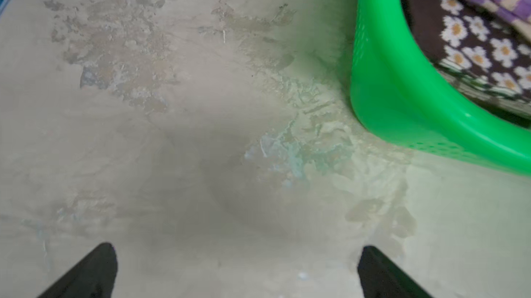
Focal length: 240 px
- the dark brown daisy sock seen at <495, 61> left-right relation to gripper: Right
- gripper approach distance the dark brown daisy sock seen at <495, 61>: 10 cm
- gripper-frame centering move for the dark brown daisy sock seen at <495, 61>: 17 cm to the right and 5 cm up
